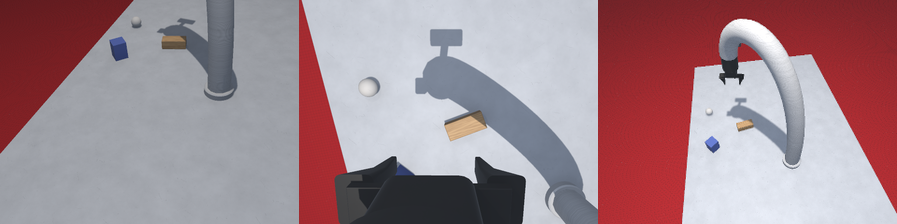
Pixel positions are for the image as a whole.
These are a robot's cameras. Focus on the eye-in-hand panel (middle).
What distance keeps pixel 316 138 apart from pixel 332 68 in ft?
3.541

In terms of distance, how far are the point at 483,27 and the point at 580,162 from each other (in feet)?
1.307

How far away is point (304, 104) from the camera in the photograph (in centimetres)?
127.8

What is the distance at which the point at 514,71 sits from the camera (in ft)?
1.479

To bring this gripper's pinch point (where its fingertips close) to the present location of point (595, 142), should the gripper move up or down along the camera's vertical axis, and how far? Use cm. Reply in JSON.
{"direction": "down", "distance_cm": 3.1}

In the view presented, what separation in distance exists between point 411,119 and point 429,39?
196mm

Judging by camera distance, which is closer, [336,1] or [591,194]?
[336,1]

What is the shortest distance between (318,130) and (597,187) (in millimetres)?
1489

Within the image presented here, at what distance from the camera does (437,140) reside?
477 mm

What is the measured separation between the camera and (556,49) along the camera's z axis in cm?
44.2

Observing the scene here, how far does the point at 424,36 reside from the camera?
0.447 m

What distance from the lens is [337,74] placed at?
46.4cm

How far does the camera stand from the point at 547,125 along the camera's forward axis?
46.4 cm

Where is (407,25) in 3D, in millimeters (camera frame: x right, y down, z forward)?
(-94, -201, 445)

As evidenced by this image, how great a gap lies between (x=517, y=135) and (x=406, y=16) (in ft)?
1.261

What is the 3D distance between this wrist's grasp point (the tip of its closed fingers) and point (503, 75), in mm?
350

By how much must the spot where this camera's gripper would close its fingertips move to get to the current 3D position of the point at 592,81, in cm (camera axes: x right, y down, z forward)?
(34.4, -11.3, 29.0)

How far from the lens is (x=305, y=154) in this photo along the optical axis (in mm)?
1320

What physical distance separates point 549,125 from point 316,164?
147.1 centimetres

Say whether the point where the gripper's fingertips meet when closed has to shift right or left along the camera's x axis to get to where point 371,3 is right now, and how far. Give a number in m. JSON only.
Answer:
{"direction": "left", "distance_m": 0.166}

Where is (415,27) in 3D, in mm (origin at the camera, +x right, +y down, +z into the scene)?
(-76, -196, 446)

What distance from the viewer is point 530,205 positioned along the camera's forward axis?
1.607 ft

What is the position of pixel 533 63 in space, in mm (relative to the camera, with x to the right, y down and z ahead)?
(195, -112, 448)

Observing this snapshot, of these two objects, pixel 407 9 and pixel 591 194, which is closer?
pixel 407 9

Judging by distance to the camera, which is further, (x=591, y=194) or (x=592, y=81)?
(x=591, y=194)
